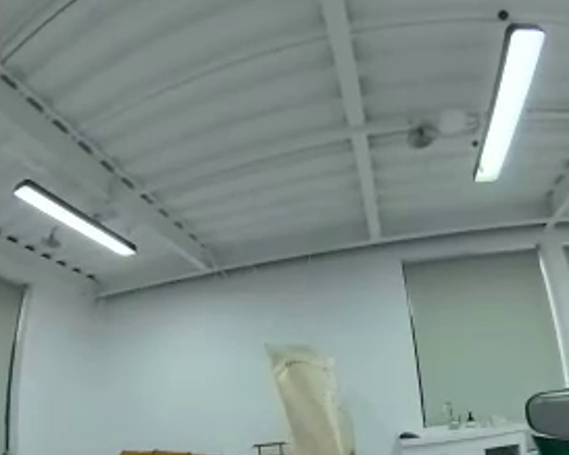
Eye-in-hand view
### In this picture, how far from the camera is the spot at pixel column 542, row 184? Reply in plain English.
The z-distance from the camera to the spot at pixel column 542, row 184 is 2.64 m.

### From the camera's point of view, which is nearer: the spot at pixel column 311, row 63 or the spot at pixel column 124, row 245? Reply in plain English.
Of the two, the spot at pixel column 311, row 63 and the spot at pixel column 124, row 245, the one nearest the camera is the spot at pixel column 311, row 63.

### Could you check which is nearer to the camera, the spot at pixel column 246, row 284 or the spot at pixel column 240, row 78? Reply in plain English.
The spot at pixel column 246, row 284 and the spot at pixel column 240, row 78 differ in depth, and the closer of them is the spot at pixel column 240, row 78.

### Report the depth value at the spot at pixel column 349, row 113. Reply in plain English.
The camera is separated from the spot at pixel column 349, row 113 by 2.02 m.

